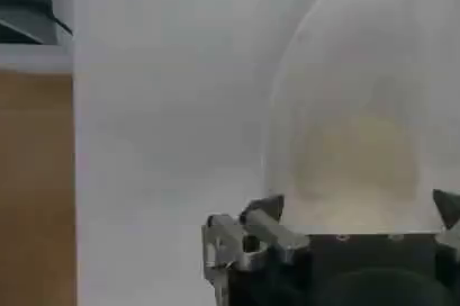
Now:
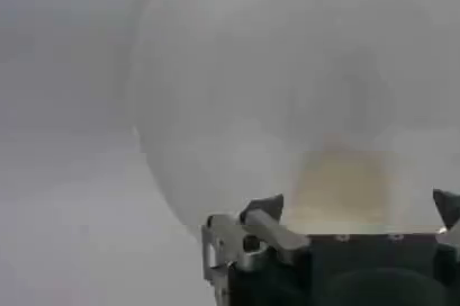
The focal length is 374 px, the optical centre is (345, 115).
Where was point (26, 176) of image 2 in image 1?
[149, 248]
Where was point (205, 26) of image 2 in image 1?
[333, 87]
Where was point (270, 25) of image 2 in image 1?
[401, 84]
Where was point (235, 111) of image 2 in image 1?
[362, 179]
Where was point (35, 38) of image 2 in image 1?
[163, 104]
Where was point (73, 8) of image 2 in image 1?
[201, 71]
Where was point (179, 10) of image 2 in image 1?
[307, 71]
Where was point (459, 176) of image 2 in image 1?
out of view
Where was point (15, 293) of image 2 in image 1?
out of view
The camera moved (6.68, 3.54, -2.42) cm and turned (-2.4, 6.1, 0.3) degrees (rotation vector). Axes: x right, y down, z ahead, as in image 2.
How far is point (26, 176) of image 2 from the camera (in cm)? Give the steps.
Match in image 1: (149, 248)
Lens distortion: too large to triangulate
Depth ~ 25.3 cm
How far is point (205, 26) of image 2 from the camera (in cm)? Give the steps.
Match in image 1: (333, 87)
Lens distortion: small
Corrected for the turn = (333, 87) rotated by (2.4, -6.1, -0.3) degrees = (293, 71)
Disparity in x = 293 - 205 = 88 px
Pixels from centre = 293 - 345 = -52 px
Depth = (focal length * move right - pixels from centre * move ahead) / disparity = (374 * 6.68 - (-52) * (-2.42)) / 88 = (2498.32 - 125.84) / 88 = 2372.48 / 88 = 27.0 cm
